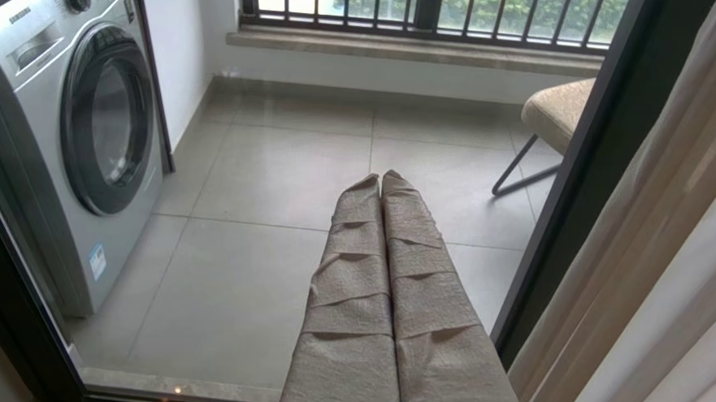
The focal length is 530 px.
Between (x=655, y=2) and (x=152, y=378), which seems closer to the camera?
(x=655, y=2)

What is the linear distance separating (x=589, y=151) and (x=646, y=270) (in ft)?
0.63

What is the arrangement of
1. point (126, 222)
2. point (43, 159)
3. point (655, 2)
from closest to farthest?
point (655, 2)
point (43, 159)
point (126, 222)

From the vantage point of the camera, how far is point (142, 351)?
4.334 ft

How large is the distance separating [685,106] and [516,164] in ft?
4.64

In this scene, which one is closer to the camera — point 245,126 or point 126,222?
point 126,222

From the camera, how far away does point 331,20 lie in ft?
7.15

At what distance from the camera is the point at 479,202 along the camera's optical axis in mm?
1846

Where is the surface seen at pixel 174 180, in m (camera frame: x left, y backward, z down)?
(0.627, -1.792, -0.067)

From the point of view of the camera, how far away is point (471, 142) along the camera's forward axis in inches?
82.34

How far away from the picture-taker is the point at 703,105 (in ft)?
1.33

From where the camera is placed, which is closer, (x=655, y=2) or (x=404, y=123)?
(x=655, y=2)

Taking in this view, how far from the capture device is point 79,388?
1099 mm

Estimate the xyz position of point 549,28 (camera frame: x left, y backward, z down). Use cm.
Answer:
(-77.9, -217.1, -69.7)

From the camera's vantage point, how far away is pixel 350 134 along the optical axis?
2059 mm

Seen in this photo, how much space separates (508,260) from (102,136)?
3.980 feet

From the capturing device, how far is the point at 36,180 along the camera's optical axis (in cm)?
105.6

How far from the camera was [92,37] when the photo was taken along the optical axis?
115.8cm

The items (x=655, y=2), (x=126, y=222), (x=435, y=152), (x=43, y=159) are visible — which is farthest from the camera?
(x=435, y=152)

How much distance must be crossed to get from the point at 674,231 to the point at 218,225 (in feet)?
4.55

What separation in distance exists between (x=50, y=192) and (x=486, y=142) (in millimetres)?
1554

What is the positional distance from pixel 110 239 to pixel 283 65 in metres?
1.10

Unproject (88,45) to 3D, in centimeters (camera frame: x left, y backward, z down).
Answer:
(59.1, -114.4, -34.0)
